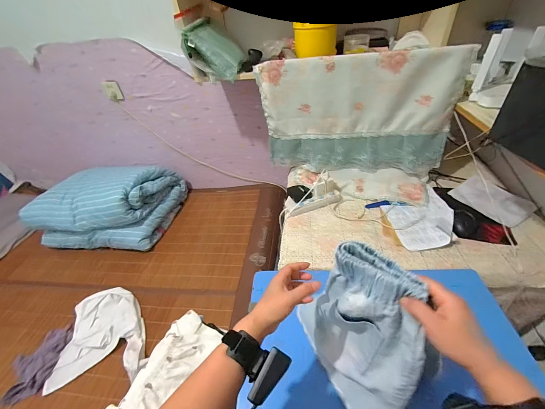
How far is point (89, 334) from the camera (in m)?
0.917
